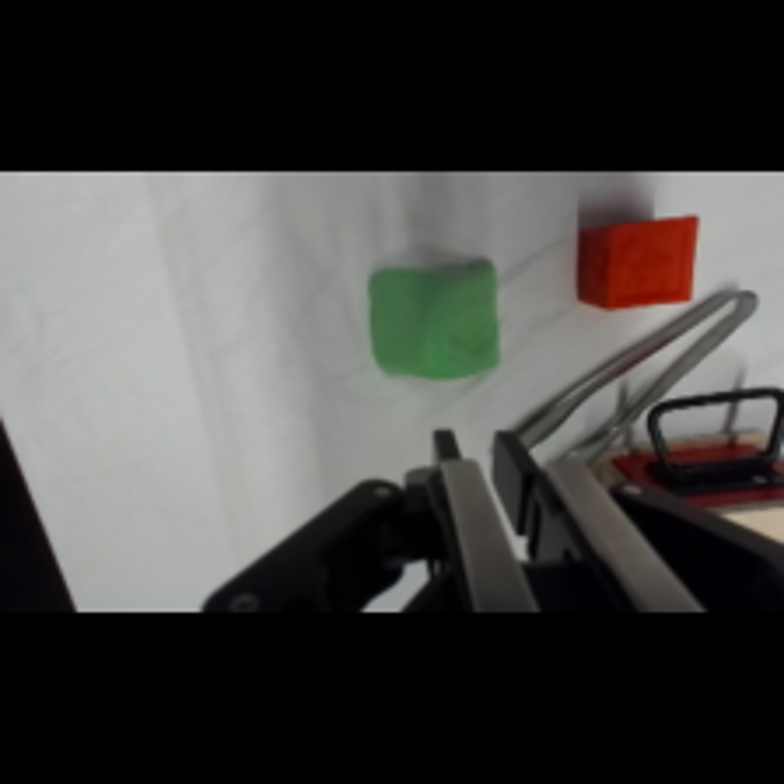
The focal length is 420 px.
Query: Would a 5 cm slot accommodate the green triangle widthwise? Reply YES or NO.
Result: NO.
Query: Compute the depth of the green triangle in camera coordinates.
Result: It's 29.4 cm away.
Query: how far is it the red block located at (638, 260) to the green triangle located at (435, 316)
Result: Best guess: 13.9 cm.
